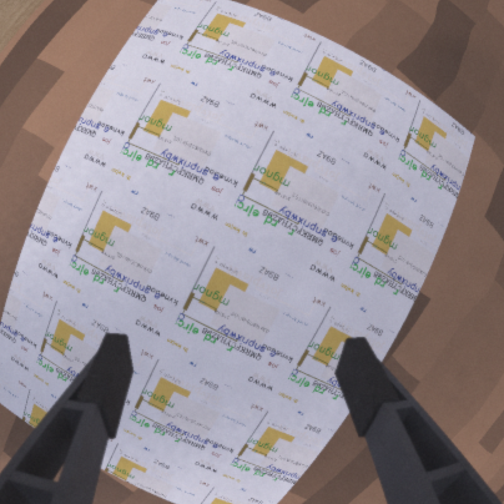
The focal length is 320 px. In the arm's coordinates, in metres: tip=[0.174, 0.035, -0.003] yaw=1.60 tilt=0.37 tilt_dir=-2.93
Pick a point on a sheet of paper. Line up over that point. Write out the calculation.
Sheet of paper: pixel (228, 247)
Spot straight below the gripper: (237, 312)
Offset right in the picture ≈ -0.005 m
Offset up in the picture ≈ 0.032 m
Picture right, in the arm's axes = (cos(yaw), sin(yaw)) = (cos(1.60), sin(1.60)) = (-0.029, 1.000)
Picture up, in the arm's axes = (-sin(yaw), cos(yaw)) = (-1.000, -0.029)
Move = offset right × picture right + offset up × picture up = -0.005 × (-0.029, 1.000) + 0.032 × (-1.000, -0.029) = (-0.032, -0.006) m
Goal = tip + move = (0.174, 0.035) + (-0.032, -0.006) = (0.142, 0.029) m
Length of the move = √((-0.032)² + (-0.006)²) = 0.033 m
Lined up before moving (within 0.02 m)? 0.033 ≥ 0.02, so no
